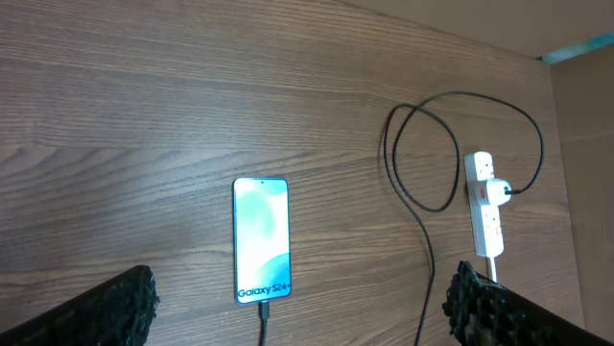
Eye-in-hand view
Along the gripper's forward direction, how far do the fingertips have left to the phone at (263, 268)? A rough figure will do. 24 cm.
On which side, left or right, of the fingers is the phone at (263, 268)? Left.
